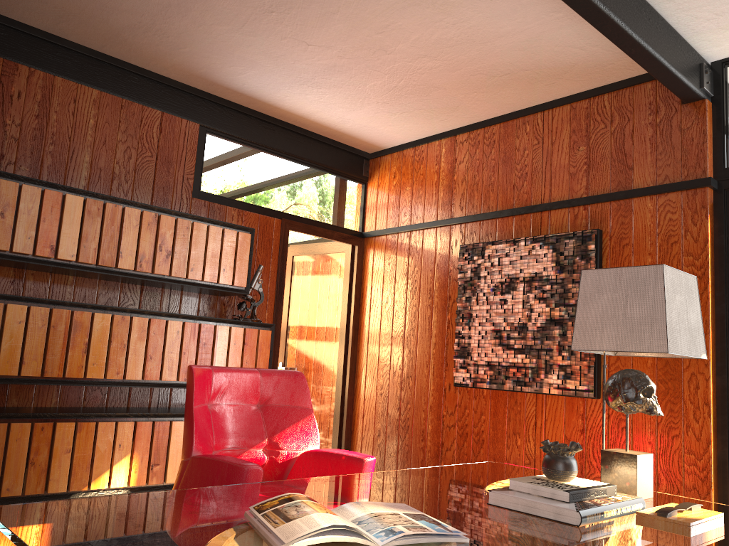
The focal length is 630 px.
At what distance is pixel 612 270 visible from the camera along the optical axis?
6.76ft

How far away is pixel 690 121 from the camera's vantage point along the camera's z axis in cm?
306

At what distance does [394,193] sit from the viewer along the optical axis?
452 centimetres

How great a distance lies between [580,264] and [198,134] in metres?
2.33

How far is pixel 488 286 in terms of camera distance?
373cm

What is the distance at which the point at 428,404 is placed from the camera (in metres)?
4.01

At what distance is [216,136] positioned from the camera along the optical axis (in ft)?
12.8

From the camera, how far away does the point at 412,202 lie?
4.37 meters

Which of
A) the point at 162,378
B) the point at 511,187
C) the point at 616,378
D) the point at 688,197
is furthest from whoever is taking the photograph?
the point at 511,187

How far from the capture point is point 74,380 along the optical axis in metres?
2.96

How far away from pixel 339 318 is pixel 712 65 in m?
2.80

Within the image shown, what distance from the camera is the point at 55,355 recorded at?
9.47ft

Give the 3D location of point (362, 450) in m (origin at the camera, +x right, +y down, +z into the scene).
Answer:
(-0.02, 1.23, 4.38)

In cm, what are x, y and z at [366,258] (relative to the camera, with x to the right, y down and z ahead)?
(1, -11, 464)

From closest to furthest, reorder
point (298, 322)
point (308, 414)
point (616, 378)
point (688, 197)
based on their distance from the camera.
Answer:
point (616, 378)
point (308, 414)
point (688, 197)
point (298, 322)

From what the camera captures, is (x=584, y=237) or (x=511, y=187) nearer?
(x=584, y=237)

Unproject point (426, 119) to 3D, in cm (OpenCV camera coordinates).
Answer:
(40, -98, 403)

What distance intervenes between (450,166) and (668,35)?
1634 millimetres

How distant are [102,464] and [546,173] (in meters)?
2.79

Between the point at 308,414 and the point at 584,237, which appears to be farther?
the point at 584,237

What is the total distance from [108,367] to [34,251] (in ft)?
2.09

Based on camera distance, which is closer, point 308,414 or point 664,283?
point 664,283

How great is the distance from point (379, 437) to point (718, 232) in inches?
95.2
